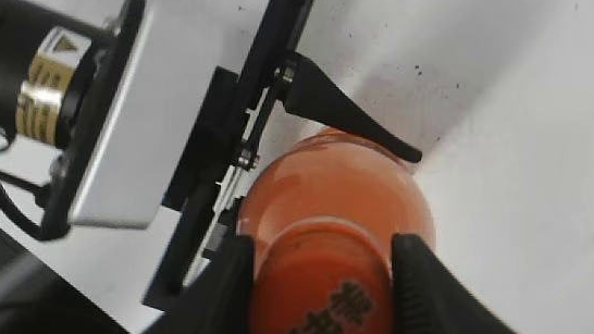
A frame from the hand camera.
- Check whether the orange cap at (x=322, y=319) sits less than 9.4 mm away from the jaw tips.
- No.
